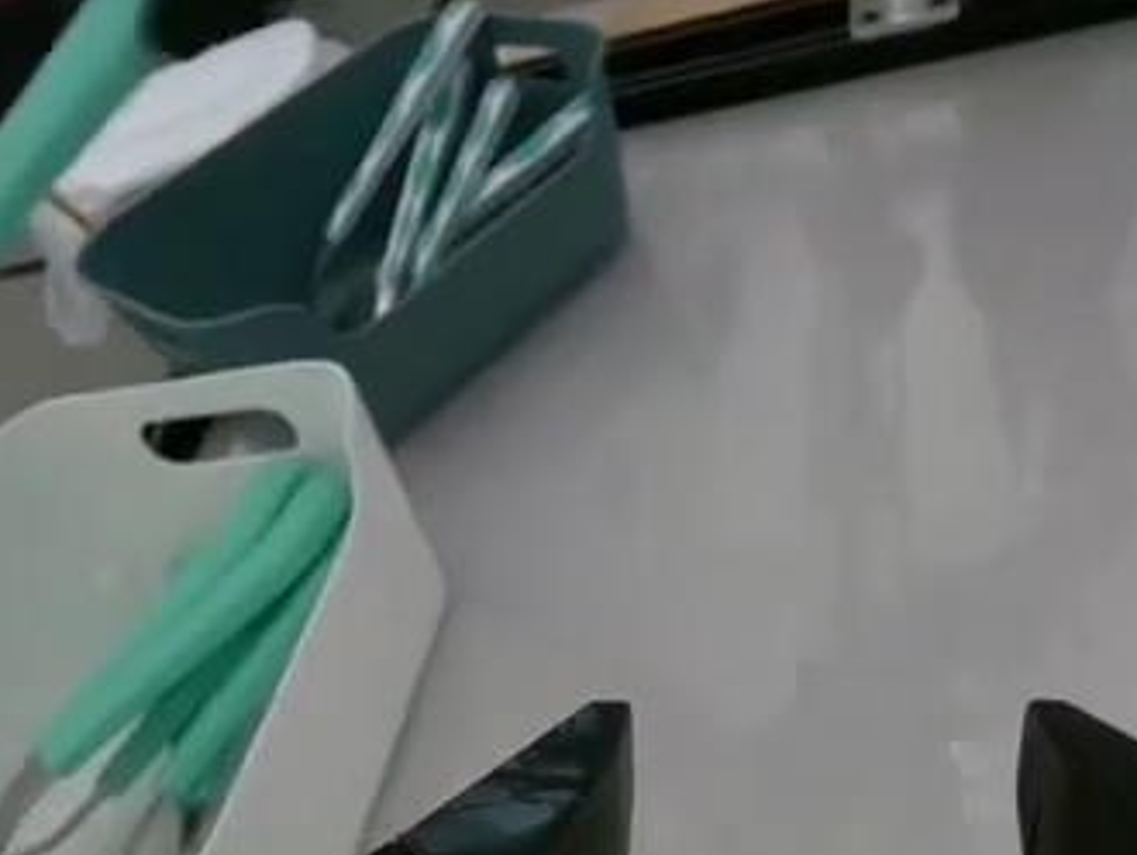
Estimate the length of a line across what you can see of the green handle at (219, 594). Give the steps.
True size ≈ 10.8 cm
Endpoints: (36, 746), (347, 489)
Size in pixels = √((347 - 36)² + (746 - 489)²) = 403 px
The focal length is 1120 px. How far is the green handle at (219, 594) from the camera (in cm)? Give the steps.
Distance from the camera = focal length × true size / size in pixels = 1120 × 10.8 / 403 = 30.0 cm
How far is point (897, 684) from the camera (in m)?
0.296
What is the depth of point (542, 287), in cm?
44.6
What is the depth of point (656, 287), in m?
0.453
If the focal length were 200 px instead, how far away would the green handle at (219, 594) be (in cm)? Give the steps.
Distance from the camera = focal length × true size / size in pixels = 200 × 10.8 / 403 = 5.4 cm
